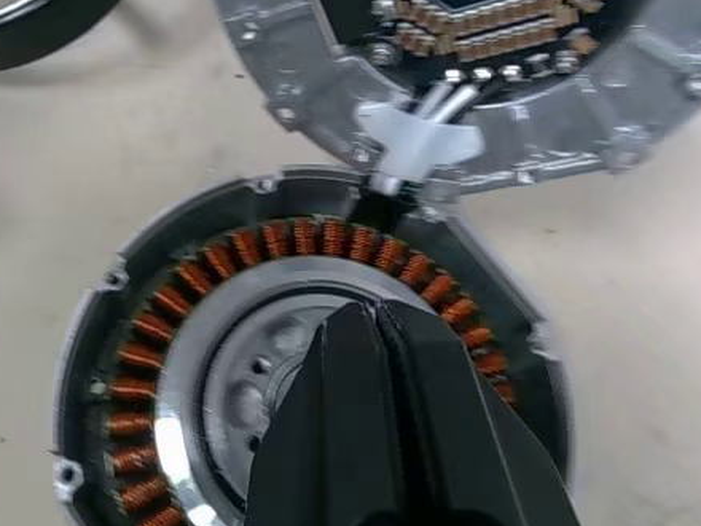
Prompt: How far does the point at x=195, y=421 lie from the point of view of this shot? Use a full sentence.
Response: In camera coordinates, the point at x=195, y=421 has a depth of 11.0cm.

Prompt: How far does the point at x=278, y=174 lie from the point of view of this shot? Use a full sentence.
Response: In camera coordinates, the point at x=278, y=174 has a depth of 12.4cm.

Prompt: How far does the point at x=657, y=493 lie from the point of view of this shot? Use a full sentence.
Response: In camera coordinates, the point at x=657, y=493 has a depth of 14.7cm.

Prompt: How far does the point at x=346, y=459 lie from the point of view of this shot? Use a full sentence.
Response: In camera coordinates, the point at x=346, y=459 has a depth of 6.2cm.

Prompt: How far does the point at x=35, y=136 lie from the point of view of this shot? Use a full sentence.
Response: In camera coordinates, the point at x=35, y=136 has a depth of 14.4cm.

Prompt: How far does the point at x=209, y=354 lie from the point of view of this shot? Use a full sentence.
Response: In camera coordinates, the point at x=209, y=354 has a depth of 11.4cm.

